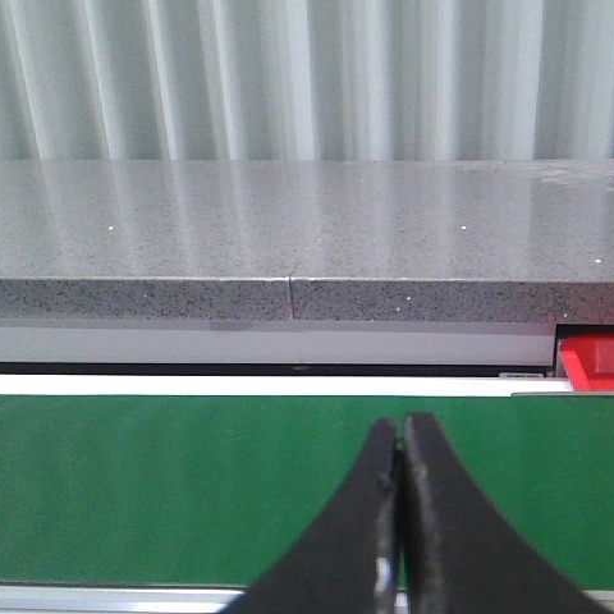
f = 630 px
For the TCP to aim directly at the green conveyor belt seen at (120, 489), the required in-plane correction is 5.6 inches to the left and 5.2 inches down.
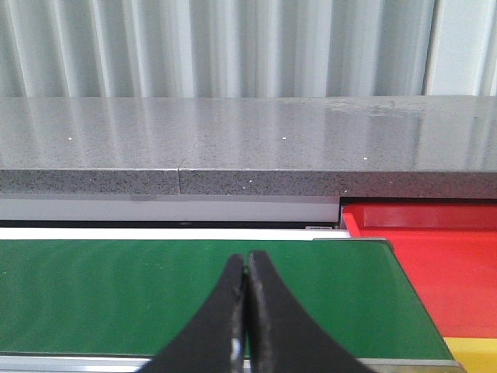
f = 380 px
For the TCP to aim directly at the green conveyor belt seen at (106, 295), the required in-plane correction is 4.7 inches to the left and 5.1 inches down.
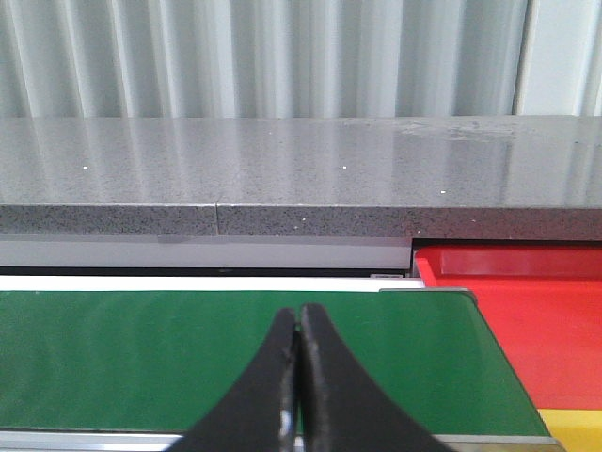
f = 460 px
For the TCP to aim directly at the yellow strip seen at (576, 427), the required in-plane correction is 6.9 inches to the right and 6.4 inches down.
